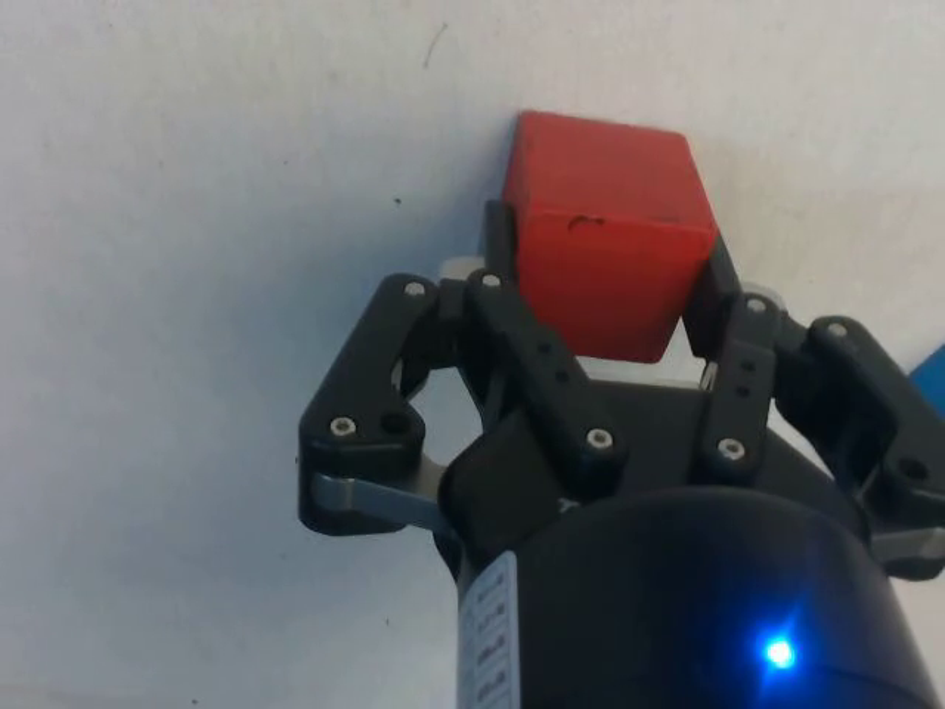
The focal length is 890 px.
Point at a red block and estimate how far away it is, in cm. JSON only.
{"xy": [614, 222], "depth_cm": 22.0}
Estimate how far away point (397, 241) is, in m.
0.291
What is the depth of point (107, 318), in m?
0.309
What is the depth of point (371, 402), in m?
0.162
